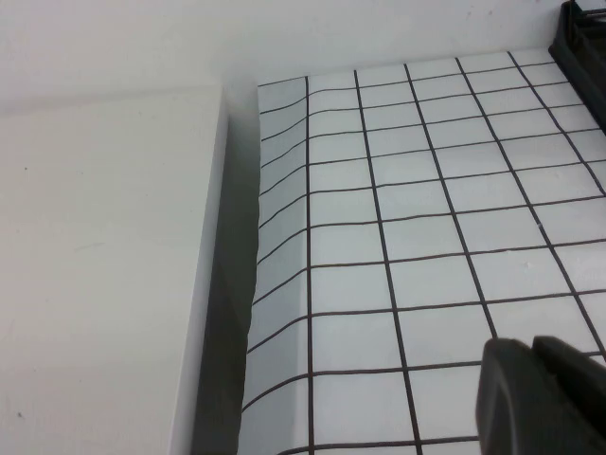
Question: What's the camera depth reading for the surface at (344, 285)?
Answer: 34 cm

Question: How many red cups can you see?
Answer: There are no red cups in view.

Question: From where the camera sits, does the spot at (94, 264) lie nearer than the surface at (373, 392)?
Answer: No

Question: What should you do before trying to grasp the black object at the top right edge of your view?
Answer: Move to see all of it.

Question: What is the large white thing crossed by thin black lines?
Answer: A gridded tabletop.

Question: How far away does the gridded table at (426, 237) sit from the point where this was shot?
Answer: 36 cm

